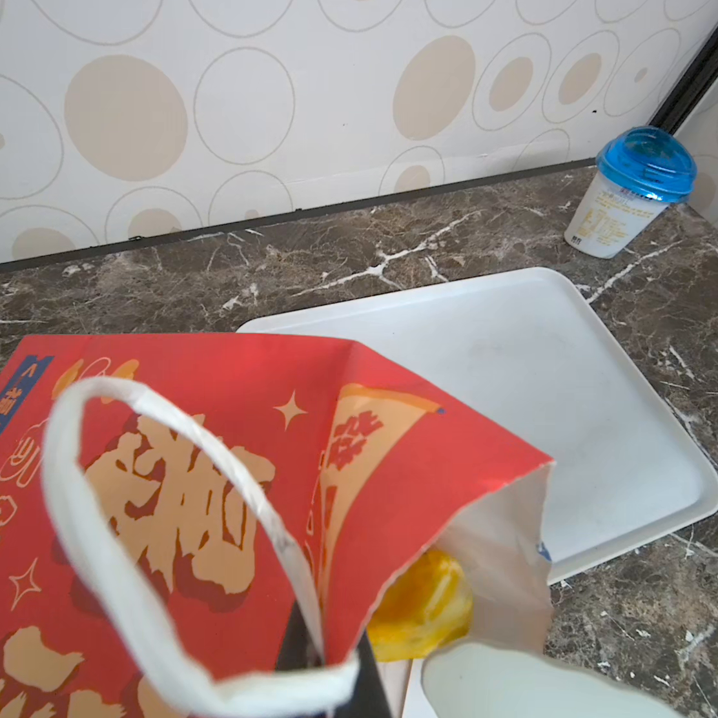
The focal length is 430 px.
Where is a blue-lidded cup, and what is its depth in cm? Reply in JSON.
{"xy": [644, 177], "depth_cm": 44.5}
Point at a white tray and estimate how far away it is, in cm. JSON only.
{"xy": [506, 338], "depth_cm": 44.0}
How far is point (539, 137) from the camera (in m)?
0.61
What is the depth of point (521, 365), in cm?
42.4
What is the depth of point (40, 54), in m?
0.34
